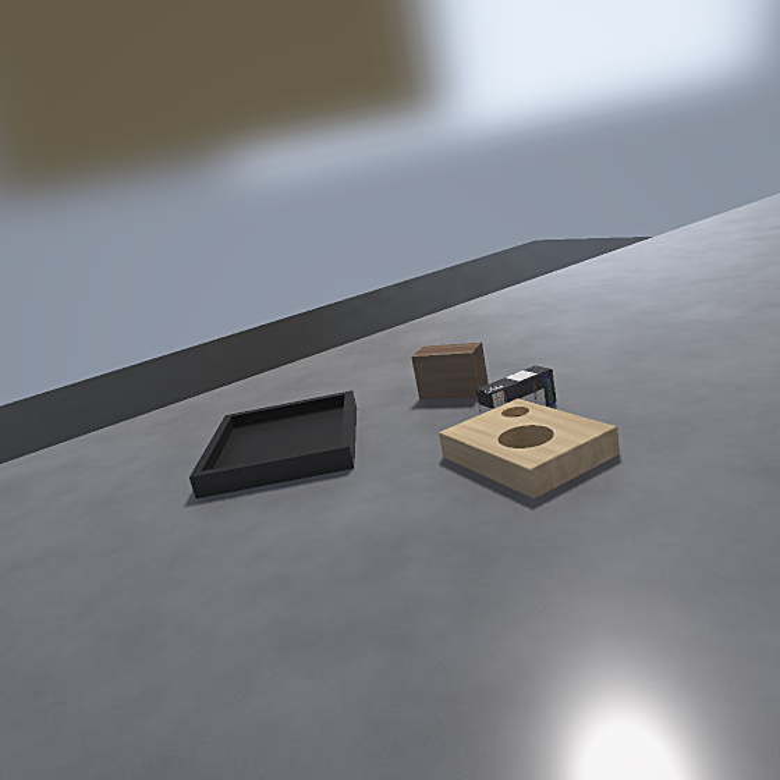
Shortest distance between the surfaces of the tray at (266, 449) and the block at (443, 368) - 4.9 centimetres
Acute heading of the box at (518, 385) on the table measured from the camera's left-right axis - 31°
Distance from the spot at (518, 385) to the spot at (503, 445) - 6.2 centimetres
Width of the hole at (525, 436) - 3.1 centimetres
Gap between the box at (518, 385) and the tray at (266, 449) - 8.5 centimetres
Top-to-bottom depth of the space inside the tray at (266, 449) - 0.9 centimetres
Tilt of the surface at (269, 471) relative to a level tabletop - 90°
